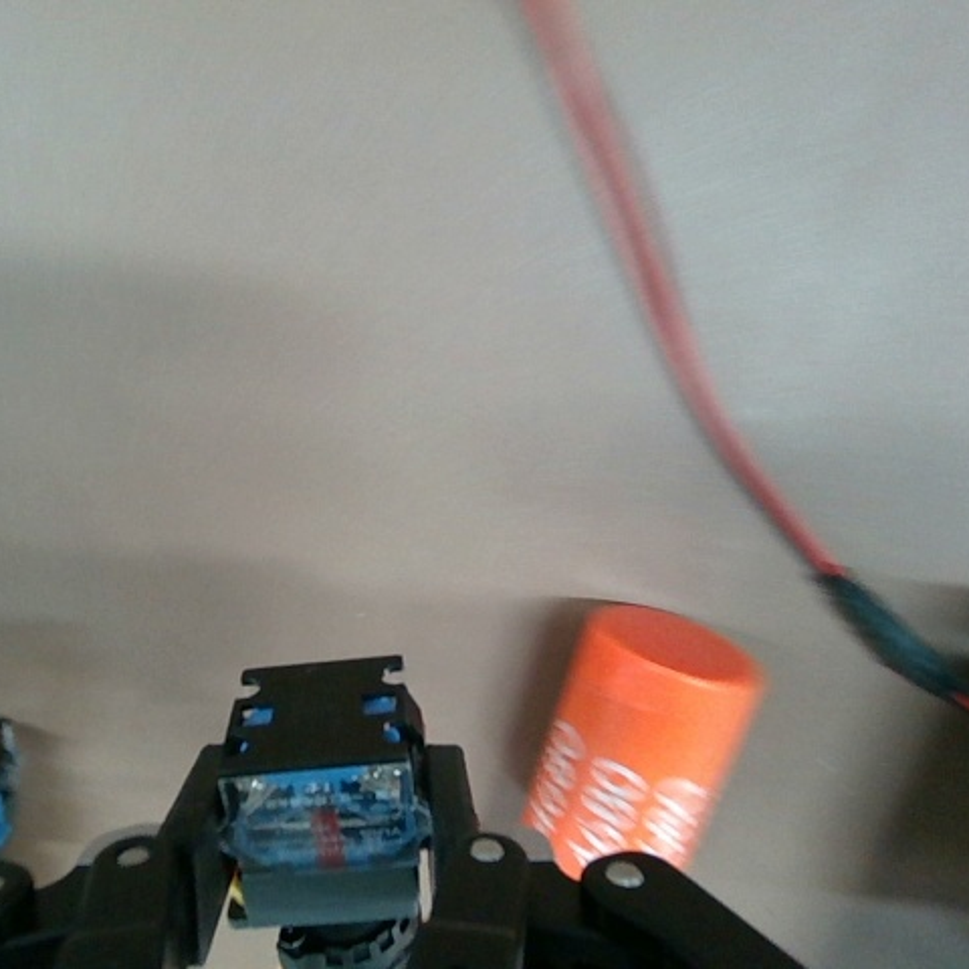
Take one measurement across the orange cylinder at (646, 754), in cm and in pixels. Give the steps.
True span ≈ 4.7 cm
Opposite edges: (553, 721), (722, 781)
Span in pixels = √((722 − 553)² + (781 − 721)²) = 179 px
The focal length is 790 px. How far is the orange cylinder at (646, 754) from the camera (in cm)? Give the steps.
Depth = focal length × true span ÷ span in pixels = 790 × 4.7 ÷ 179 = 20.7 cm
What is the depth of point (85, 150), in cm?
19.5
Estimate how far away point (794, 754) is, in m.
0.253
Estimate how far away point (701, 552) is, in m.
0.232
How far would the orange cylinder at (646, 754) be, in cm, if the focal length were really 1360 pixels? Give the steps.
Depth = focal length × true span ÷ span in pixels = 1360 × 4.7 ÷ 179 = 35.7 cm
